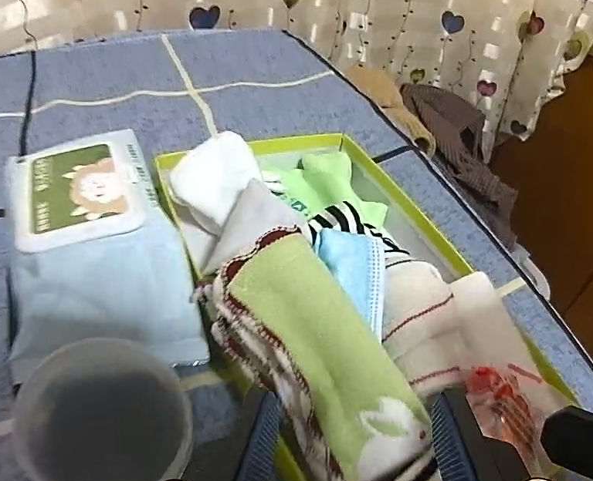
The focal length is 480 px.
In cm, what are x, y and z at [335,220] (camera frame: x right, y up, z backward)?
(2.3, 1.2, -27.8)

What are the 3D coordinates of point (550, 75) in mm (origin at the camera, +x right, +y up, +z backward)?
(492, 342, -809)

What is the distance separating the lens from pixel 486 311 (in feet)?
0.808

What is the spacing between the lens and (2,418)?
193mm

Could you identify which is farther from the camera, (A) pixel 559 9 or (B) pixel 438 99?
(B) pixel 438 99

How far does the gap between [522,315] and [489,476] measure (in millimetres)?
248

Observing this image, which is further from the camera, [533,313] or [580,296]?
[580,296]

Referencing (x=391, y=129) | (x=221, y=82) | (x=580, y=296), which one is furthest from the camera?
(x=580, y=296)

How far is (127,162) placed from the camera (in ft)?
0.817

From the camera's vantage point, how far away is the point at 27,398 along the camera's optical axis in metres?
0.151

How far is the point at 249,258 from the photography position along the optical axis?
19.5cm

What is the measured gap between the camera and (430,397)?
7.93 inches

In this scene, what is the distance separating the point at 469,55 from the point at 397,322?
2.677ft

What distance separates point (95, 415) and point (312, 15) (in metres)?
0.664

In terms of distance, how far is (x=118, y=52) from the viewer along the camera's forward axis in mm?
497

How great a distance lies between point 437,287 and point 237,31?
484 millimetres

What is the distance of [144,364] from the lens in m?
0.172

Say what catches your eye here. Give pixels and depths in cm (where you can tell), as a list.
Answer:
- green rabbit-print towel roll [331,350]: 18.8 cm
- clear plastic cup [103,435]
- blue mask pack [354,269]: 21.5 cm
